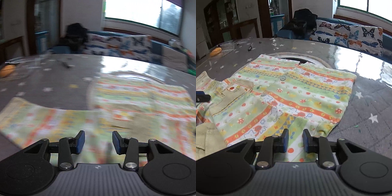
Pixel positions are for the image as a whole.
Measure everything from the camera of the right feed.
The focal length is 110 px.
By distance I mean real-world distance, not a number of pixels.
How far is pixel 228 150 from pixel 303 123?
0.12 m

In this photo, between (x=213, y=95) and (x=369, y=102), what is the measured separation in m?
0.39

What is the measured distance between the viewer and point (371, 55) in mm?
1271

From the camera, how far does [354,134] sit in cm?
16.1

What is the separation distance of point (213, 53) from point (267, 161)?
0.76m

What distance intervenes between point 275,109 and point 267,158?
0.14m

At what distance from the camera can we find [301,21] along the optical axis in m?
1.36

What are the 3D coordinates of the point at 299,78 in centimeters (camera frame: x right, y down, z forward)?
(1.3, -5.0, 28.1)

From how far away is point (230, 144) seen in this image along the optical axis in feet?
0.48

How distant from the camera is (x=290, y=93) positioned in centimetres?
24.2

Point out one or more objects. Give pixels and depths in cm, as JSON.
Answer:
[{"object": "striped shirt", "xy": [295, 93], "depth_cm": 24.0}]

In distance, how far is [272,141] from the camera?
0.08m

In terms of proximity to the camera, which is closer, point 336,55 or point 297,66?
point 297,66

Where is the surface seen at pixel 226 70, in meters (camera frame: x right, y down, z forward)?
(-0.260, -0.111, 0.359)

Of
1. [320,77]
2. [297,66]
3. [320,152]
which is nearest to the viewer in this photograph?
[320,152]

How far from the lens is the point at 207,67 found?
1.375 feet

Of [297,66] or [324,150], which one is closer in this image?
[324,150]

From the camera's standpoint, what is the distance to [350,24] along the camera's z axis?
1.37 metres
